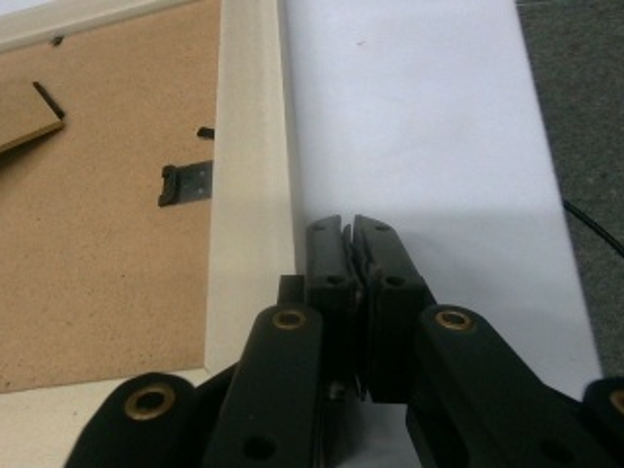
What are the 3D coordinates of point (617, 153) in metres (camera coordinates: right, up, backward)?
(0.629, 0.167, -0.880)

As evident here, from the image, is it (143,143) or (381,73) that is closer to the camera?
(381,73)

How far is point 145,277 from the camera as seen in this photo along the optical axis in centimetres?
15.3

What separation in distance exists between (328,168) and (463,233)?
47 mm

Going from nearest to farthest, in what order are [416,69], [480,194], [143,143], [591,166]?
1. [480,194]
2. [416,69]
3. [143,143]
4. [591,166]

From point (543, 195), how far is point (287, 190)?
76 mm

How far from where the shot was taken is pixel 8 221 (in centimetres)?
18.3

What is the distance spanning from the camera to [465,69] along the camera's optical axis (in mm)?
152

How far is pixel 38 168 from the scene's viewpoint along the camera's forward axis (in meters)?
0.19

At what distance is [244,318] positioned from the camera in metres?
0.11

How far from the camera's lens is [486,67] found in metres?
0.15

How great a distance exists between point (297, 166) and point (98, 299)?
0.09m

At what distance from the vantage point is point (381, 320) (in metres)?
0.08

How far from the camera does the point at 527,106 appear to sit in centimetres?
14.0

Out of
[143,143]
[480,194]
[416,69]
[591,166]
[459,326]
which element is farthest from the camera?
[591,166]

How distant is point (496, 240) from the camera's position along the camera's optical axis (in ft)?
0.41

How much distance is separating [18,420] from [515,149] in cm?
17.4

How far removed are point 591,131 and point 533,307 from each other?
0.99 metres

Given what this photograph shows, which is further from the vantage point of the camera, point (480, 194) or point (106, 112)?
point (106, 112)

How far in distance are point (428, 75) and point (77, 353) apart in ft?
0.52

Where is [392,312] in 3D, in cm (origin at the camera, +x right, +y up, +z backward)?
(1.4, -1.4, -7.5)

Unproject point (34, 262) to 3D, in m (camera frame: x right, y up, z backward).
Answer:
(-0.114, -0.012, -0.171)
